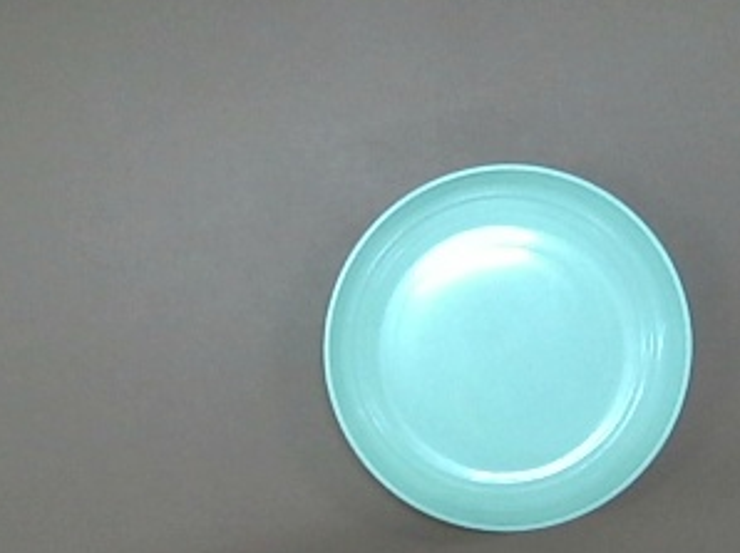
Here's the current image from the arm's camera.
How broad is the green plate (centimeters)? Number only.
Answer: 19.5
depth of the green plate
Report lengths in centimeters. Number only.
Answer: 53.4
